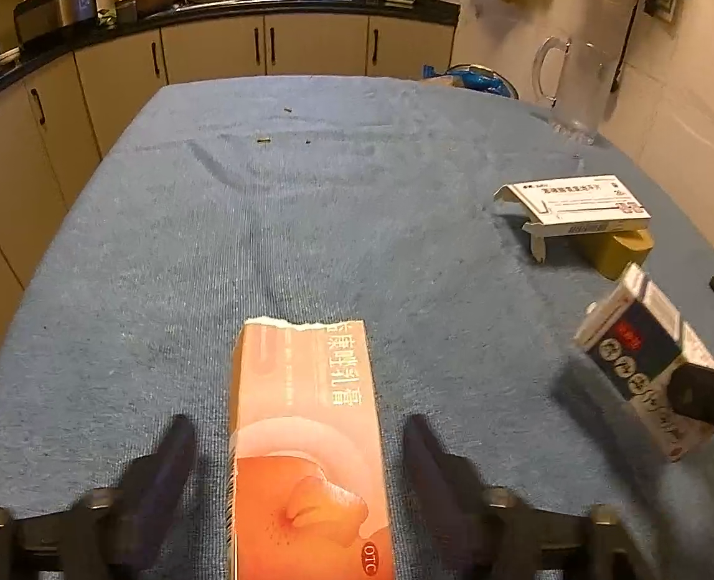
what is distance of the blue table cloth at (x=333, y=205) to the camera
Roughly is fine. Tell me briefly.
Maybe 245 millimetres.
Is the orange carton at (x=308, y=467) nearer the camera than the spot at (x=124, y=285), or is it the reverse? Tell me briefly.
Looks like the orange carton at (x=308, y=467).
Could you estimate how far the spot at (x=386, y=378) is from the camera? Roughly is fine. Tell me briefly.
159 millimetres.
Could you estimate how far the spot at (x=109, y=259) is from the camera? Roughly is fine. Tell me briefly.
About 187 millimetres from the camera.
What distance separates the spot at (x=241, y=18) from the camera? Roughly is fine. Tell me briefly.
About 1047 millimetres.
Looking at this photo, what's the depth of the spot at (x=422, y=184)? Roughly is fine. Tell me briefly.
281 millimetres.
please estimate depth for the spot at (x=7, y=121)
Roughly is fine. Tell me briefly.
Its depth is about 635 millimetres.
